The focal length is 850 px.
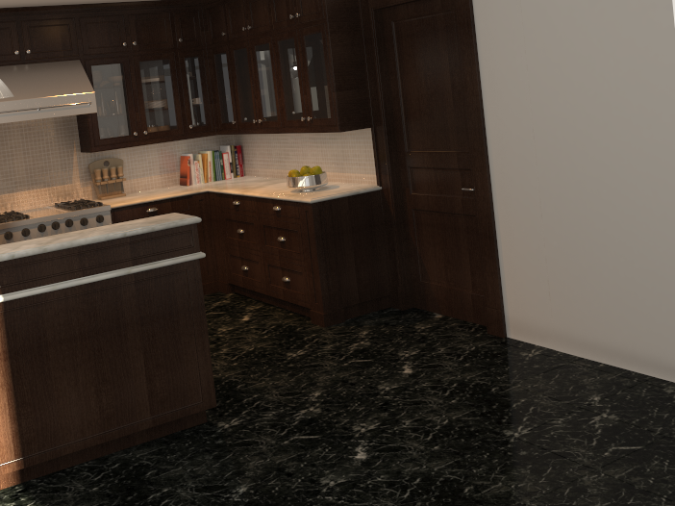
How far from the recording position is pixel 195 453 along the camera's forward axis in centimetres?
425

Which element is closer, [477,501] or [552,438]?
[477,501]

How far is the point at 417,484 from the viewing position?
3745mm

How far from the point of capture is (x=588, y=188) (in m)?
4.70

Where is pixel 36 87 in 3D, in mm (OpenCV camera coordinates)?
(-2388, -1298, 6497)

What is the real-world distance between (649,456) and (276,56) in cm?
404

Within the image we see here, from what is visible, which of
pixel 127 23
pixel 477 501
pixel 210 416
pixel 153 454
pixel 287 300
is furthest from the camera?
pixel 127 23

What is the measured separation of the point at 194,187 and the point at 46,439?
12.3 feet

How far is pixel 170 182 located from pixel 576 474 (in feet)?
16.5

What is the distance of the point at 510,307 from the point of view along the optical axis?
5423 mm

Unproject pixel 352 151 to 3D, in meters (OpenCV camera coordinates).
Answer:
(0.12, -0.77, 6.47)

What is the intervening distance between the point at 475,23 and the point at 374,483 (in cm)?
279

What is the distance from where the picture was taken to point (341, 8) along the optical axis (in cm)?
592

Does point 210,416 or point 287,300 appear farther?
point 287,300

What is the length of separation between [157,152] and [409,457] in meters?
4.53

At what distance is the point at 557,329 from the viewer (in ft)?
16.8

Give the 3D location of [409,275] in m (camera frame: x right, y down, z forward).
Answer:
(0.52, 0.16, 6.32)

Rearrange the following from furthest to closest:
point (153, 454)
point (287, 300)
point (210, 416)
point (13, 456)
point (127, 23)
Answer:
point (127, 23) → point (287, 300) → point (210, 416) → point (153, 454) → point (13, 456)

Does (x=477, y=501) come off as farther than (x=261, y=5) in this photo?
No

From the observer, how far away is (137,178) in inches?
299

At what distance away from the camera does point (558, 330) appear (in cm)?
513

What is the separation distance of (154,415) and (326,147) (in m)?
3.02

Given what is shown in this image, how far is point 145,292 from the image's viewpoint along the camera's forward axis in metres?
4.26
